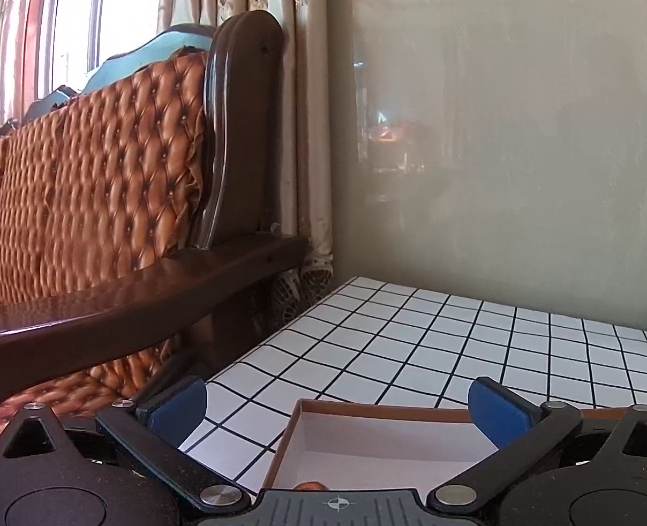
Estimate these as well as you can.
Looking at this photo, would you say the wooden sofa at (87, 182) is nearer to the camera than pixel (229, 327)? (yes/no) No.
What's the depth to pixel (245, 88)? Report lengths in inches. Close to 19.3 in.
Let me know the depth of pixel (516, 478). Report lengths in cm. Its depth is about 6.1 cm.
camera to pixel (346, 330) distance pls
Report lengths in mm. It's roughly 439 mm from the lens.
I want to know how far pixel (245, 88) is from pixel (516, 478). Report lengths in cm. Around 52.8 cm, point to point.
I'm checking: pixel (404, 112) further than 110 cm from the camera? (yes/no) No.
